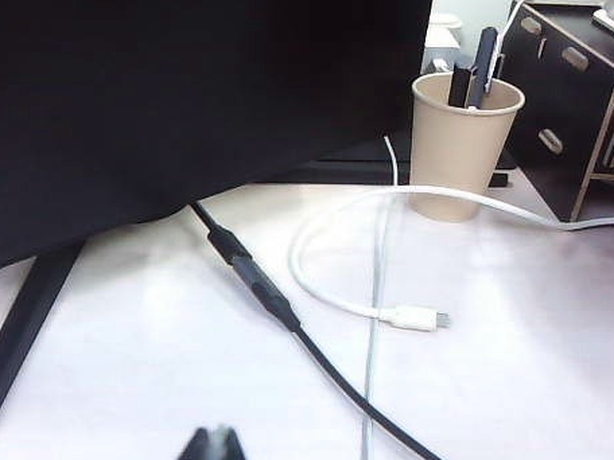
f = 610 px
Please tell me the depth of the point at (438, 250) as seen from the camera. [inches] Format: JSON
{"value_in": 16.8}
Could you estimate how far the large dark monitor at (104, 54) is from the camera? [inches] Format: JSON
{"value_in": 11.4}
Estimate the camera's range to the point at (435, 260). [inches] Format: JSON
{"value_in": 16.5}
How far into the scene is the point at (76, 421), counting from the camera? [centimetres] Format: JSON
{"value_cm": 28.9}
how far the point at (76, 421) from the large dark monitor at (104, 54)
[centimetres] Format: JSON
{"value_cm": 17.6}
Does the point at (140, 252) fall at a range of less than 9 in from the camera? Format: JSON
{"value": false}
